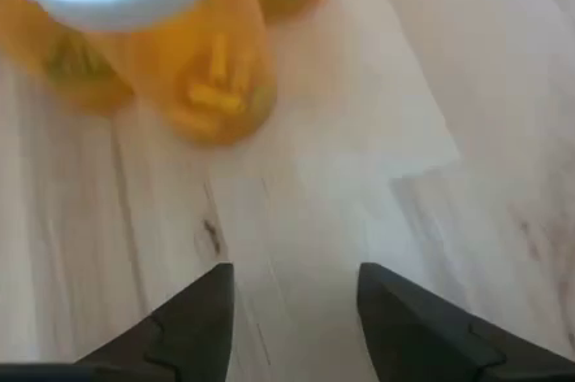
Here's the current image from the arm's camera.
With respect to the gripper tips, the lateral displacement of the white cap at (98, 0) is 37 millimetres left.
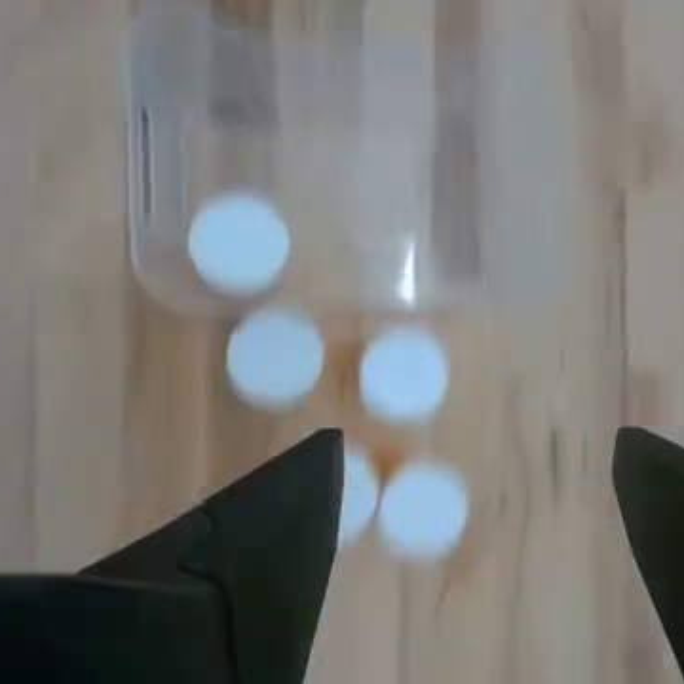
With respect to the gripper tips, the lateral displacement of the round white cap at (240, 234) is 94 millimetres left.
